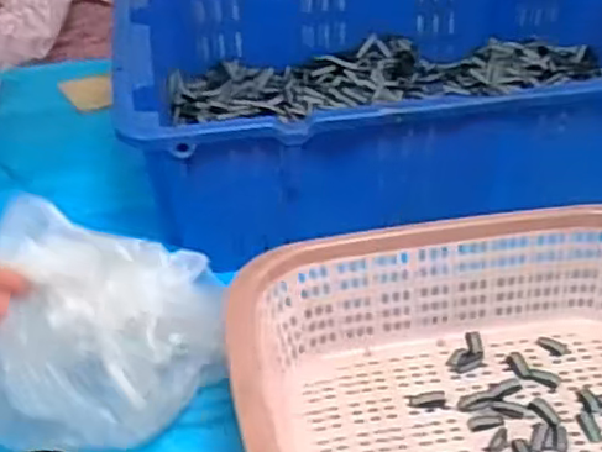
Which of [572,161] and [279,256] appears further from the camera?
[572,161]

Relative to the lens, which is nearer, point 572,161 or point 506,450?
point 506,450

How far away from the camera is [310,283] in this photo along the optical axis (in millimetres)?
689

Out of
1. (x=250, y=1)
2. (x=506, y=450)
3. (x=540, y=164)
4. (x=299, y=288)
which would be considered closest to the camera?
(x=506, y=450)

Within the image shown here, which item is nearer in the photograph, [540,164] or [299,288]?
[299,288]

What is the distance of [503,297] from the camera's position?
28.51 inches

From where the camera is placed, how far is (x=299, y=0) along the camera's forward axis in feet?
3.640

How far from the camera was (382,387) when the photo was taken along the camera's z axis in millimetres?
687

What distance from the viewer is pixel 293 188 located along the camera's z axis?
785mm

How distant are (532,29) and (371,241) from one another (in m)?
0.598

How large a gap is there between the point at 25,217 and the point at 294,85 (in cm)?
56.9

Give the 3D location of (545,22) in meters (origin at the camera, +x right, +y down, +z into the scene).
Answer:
(0.333, -0.276, 1.151)

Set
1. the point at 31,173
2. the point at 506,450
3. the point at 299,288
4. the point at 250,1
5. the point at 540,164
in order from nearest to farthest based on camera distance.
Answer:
the point at 506,450 < the point at 299,288 < the point at 540,164 < the point at 31,173 < the point at 250,1

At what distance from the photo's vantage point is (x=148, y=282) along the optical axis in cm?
61.4

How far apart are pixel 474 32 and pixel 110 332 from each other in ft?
2.421

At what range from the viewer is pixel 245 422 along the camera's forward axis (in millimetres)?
530

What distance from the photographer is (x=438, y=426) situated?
0.647 meters

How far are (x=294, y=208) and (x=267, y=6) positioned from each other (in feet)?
1.316

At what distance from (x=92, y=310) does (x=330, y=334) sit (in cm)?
21.6

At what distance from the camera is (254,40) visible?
112.4 centimetres

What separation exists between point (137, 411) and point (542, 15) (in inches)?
32.04

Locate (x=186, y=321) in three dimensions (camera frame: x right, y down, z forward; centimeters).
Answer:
(-8.8, 7.4, 65.3)

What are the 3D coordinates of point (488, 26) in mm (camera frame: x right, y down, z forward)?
(250, -265, 1132)
